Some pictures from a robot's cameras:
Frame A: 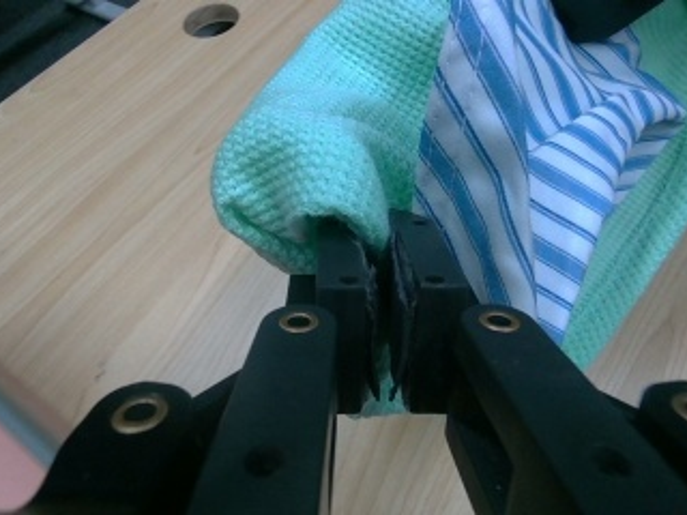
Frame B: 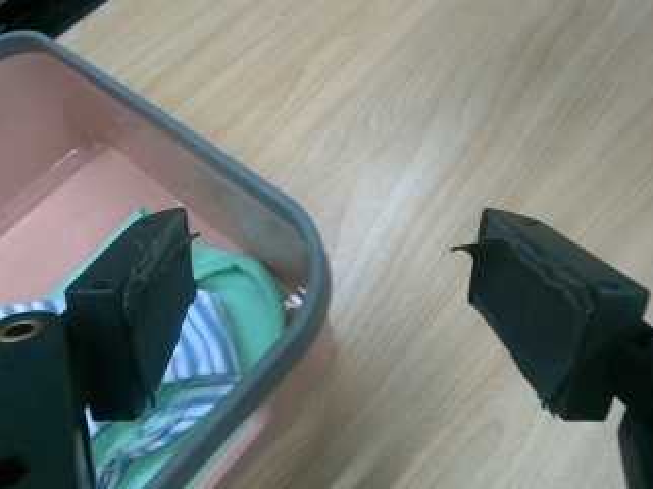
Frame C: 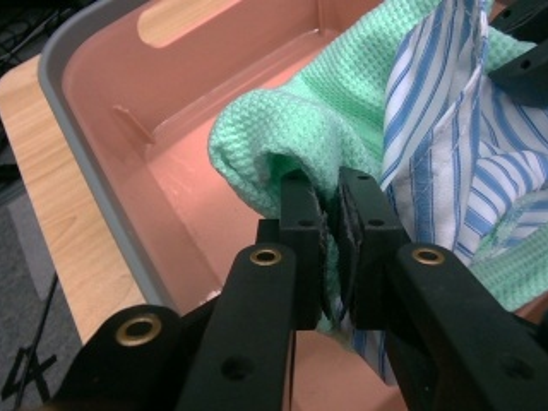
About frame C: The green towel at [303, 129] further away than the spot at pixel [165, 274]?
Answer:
no
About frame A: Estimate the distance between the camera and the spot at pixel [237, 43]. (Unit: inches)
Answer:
15.1 inches
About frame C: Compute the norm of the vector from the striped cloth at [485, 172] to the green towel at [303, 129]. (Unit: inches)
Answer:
2.1 inches
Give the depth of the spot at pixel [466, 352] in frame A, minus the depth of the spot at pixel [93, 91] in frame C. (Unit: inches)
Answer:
-5.7 inches
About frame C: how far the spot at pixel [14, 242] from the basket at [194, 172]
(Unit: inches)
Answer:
42.8 inches
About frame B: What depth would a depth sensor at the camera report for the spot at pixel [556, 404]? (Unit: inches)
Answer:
3.3 inches
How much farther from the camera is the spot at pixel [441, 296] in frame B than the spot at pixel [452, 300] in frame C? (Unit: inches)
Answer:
6.5 inches
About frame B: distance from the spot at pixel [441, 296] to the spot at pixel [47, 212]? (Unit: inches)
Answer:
10.2 inches
